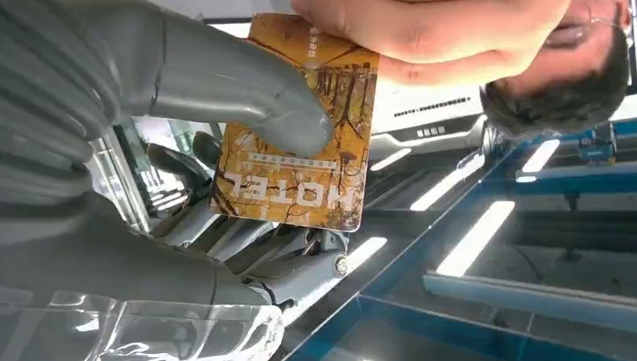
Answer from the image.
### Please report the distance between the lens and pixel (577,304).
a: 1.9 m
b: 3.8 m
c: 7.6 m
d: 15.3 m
a

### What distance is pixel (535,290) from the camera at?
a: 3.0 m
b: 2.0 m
b

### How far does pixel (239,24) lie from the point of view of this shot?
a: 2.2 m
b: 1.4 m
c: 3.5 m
c

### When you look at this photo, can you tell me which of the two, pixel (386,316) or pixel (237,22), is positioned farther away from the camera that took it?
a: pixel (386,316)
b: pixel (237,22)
b

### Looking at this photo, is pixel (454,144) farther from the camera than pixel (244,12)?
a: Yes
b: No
a

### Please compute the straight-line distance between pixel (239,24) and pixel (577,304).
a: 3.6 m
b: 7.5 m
a

